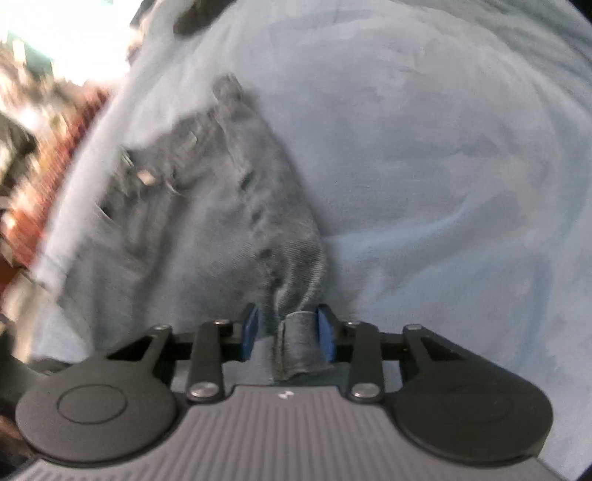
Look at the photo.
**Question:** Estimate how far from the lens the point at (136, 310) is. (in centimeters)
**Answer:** 25.4 centimeters.

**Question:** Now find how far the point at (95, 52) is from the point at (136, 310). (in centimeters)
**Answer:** 224.2 centimeters

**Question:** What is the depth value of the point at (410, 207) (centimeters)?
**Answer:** 15.5 centimeters or so.

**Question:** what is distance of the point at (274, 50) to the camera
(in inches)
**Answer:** It's 11.2 inches away.

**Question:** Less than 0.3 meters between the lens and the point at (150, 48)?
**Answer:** nope

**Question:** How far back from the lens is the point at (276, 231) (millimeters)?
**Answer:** Approximately 189 millimeters.

